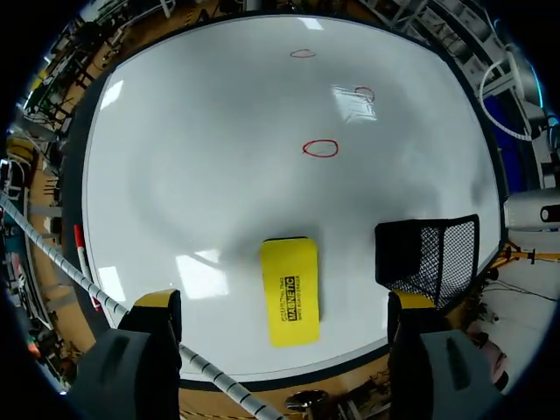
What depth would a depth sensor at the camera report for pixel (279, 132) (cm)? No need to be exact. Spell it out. eighteen centimetres
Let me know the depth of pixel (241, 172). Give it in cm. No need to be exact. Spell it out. eighteen centimetres
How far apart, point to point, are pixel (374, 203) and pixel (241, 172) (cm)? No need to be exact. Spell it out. fifteen centimetres
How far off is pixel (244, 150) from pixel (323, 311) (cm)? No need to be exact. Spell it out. nineteen centimetres
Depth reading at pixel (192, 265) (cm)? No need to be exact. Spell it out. seventeen centimetres
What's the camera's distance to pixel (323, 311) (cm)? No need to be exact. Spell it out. eighteen centimetres
